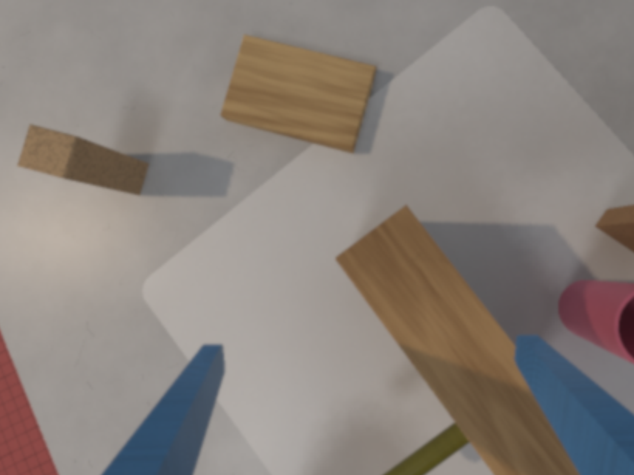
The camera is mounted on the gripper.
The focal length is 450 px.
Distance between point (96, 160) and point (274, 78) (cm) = 11 centimetres
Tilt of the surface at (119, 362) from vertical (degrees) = 90 deg
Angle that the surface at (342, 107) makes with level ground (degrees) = 0 deg
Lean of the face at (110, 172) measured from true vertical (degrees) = 0 deg
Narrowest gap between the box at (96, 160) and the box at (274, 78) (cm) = 6 centimetres
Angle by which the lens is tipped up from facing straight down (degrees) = 7 deg
